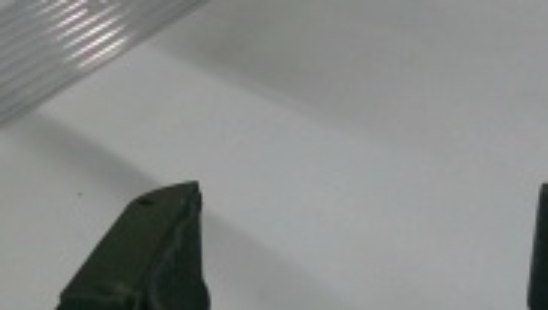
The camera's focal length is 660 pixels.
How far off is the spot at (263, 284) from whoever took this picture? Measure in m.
approximately 0.223 m
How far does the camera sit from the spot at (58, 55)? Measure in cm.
approximately 34.3 cm
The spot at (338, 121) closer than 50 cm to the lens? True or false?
true
